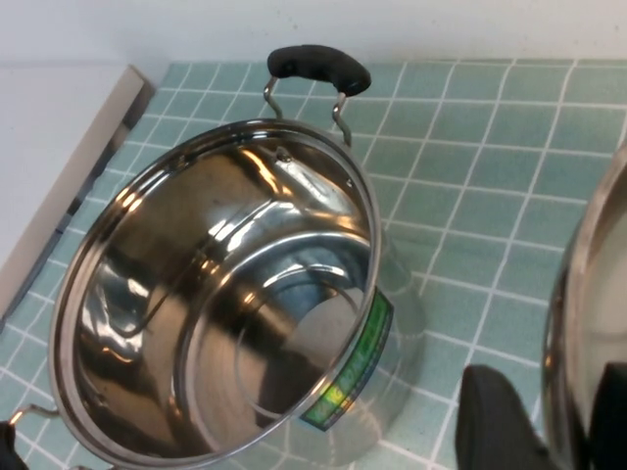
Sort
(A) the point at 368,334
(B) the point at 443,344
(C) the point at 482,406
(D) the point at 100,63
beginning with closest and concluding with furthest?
(C) the point at 482,406, (A) the point at 368,334, (B) the point at 443,344, (D) the point at 100,63

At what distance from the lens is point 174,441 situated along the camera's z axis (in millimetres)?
401

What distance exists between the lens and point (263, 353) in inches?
18.24

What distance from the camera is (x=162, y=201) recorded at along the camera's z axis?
452 millimetres

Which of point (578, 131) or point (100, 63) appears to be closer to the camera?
point (578, 131)

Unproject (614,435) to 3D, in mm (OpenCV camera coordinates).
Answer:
(56, 35, 110)

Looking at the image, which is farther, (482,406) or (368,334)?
(368,334)

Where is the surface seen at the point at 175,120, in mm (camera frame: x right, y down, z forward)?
(-153, -143, 670)

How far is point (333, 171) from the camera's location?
385mm

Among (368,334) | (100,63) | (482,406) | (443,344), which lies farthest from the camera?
(100,63)

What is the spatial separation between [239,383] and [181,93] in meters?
0.380

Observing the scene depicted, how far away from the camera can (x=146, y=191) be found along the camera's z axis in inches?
17.45

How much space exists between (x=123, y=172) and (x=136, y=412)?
34.5cm

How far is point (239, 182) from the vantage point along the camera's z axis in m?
0.450

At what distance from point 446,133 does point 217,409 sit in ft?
0.944

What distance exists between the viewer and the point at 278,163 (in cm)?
42.3

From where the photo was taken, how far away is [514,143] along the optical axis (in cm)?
46.4

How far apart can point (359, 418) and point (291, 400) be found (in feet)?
0.329

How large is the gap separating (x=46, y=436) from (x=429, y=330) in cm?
35.0

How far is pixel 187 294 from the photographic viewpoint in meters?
0.480

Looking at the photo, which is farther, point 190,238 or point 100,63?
point 100,63

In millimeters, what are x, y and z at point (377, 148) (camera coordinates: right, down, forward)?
(58, -88, 525)

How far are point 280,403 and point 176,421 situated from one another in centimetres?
7.4
